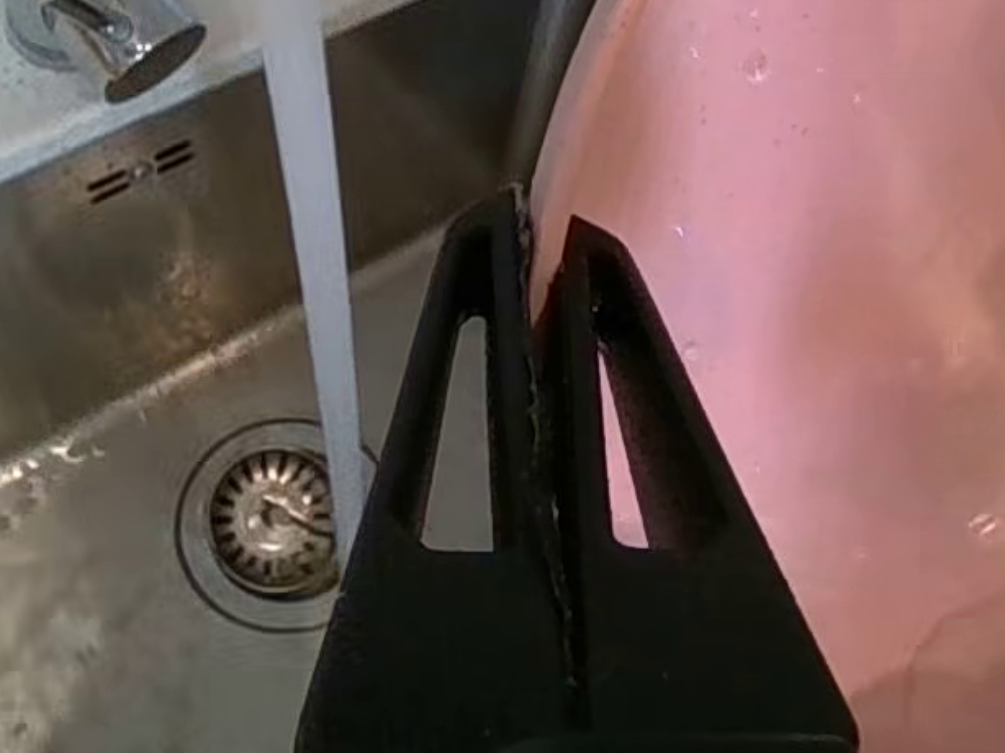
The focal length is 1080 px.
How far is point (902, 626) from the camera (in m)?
0.193
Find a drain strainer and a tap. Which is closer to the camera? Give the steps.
Drain strainer: at (256, 500), depth ~ 60.9 cm
Tap: at (95, 5), depth ~ 36.6 cm
Depths: 36.6 < 60.9
Closer to the camera: tap
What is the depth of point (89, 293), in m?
0.528
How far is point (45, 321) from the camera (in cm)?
52.1
